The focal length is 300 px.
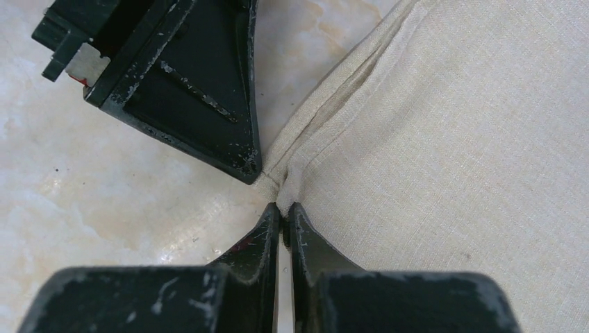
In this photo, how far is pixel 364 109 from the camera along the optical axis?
176 mm

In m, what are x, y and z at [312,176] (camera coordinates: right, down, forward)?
(0.010, 0.005, 0.171)

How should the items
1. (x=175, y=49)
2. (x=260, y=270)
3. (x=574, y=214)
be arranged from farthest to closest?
1. (x=574, y=214)
2. (x=175, y=49)
3. (x=260, y=270)

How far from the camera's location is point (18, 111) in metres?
0.161

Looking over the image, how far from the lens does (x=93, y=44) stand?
8.2cm

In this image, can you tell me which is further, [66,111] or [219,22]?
[66,111]

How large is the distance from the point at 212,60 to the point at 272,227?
69 mm

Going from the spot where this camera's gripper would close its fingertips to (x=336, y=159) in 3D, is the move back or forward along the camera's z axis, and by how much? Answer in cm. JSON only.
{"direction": "forward", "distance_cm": 2.4}

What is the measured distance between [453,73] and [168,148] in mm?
177

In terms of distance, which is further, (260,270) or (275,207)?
(275,207)

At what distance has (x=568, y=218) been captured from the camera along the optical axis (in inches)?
7.25

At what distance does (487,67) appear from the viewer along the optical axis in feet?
0.617

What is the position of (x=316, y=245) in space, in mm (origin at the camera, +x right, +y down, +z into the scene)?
(7, 24, 92)

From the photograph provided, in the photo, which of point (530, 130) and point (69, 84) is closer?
point (69, 84)

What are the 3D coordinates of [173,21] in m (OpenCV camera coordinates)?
(-0.040, -0.048, 0.097)

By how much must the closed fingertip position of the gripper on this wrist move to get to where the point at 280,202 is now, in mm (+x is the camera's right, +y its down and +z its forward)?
(-4, -2, 15)

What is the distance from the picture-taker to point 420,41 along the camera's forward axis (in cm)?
18.2

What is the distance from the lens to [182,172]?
0.546ft

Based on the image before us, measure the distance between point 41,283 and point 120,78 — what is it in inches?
5.24

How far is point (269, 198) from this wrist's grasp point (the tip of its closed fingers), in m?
0.022

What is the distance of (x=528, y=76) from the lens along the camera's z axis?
190mm

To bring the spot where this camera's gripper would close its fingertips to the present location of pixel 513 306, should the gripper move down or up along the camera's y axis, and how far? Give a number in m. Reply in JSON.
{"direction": "down", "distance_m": 0.062}

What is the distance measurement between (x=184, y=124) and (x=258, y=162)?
0.146 feet

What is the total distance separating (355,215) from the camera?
17.1 cm

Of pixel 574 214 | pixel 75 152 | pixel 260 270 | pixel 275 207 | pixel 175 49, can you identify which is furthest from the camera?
pixel 574 214

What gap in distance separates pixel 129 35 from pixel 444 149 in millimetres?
169
